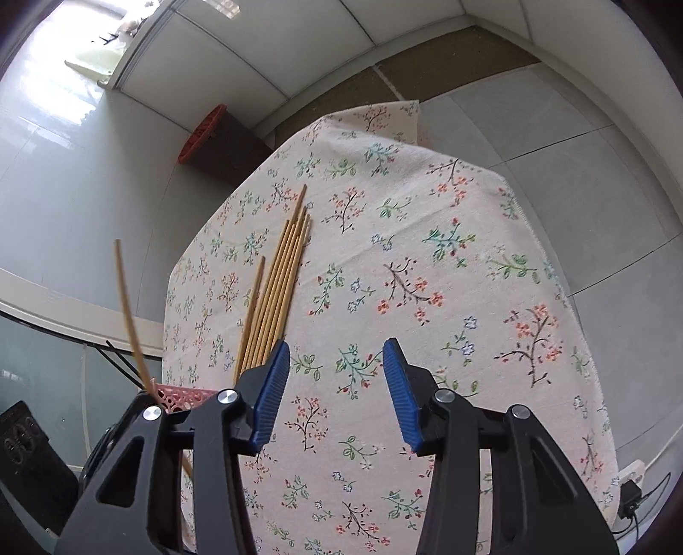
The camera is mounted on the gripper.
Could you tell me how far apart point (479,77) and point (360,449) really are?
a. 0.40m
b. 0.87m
b
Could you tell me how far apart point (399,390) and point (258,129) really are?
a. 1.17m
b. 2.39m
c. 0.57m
a
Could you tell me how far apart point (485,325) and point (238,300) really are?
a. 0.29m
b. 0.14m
a
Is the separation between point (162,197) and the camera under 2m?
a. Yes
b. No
a
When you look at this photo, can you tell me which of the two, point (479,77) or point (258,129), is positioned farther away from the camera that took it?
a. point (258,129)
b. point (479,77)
a
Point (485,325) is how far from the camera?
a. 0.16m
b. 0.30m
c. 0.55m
a
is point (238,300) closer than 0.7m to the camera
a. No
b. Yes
b
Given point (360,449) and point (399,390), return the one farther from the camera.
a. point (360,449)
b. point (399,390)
a
